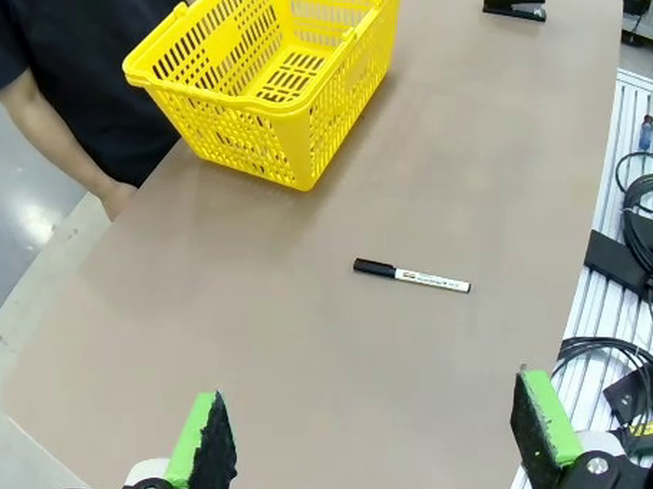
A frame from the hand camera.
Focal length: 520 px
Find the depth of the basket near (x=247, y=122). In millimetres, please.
554 millimetres
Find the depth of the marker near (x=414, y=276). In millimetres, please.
591 millimetres
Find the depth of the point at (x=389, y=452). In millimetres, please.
493 millimetres
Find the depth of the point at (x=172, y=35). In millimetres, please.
621 millimetres
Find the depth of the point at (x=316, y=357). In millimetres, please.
558 millimetres
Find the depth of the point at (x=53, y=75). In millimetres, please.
723 millimetres
